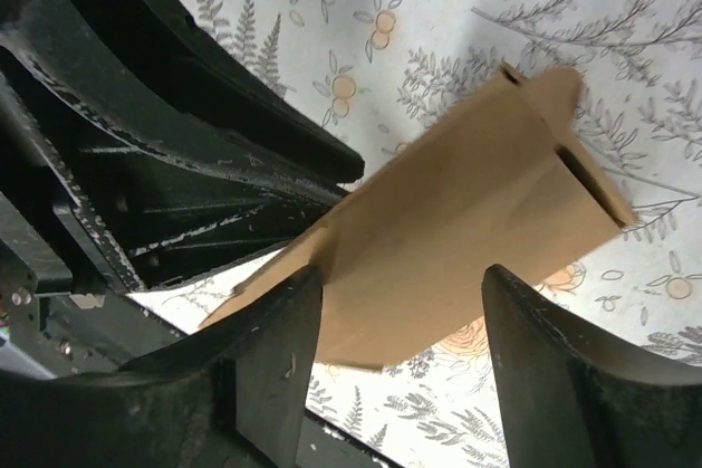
Compared with the jaws, the small brown kraft paper box at (496, 192) is off to the right.
Projected onto the approach axis, the distance from the fingertips to the small brown kraft paper box at (496, 192) comes to 14 mm.
